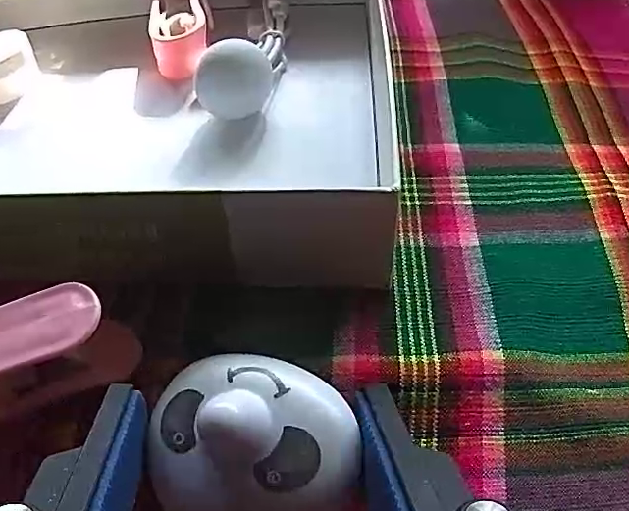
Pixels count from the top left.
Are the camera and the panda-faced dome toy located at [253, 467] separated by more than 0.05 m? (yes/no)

yes

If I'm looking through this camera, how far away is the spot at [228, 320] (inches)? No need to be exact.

6 in

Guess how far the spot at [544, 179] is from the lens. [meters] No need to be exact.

0.17 m

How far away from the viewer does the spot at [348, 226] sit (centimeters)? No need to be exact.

13 cm

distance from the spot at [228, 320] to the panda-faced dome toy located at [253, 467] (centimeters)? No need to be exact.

5 cm

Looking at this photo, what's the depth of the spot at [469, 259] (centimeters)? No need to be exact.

16 cm

